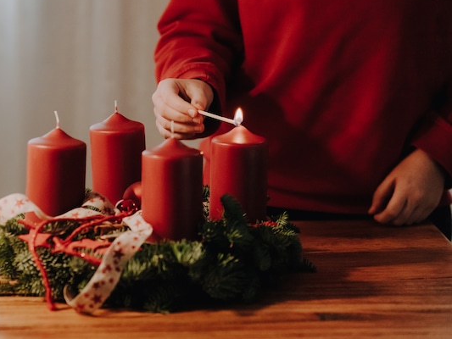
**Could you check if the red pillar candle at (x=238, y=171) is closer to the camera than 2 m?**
yes

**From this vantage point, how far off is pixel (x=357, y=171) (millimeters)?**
1470 mm

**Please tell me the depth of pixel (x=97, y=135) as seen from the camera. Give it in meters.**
1.278 m

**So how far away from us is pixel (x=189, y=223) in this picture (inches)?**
45.0 in

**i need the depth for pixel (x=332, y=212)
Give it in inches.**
59.0 in

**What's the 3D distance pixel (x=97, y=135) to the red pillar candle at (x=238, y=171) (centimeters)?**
19.5 cm

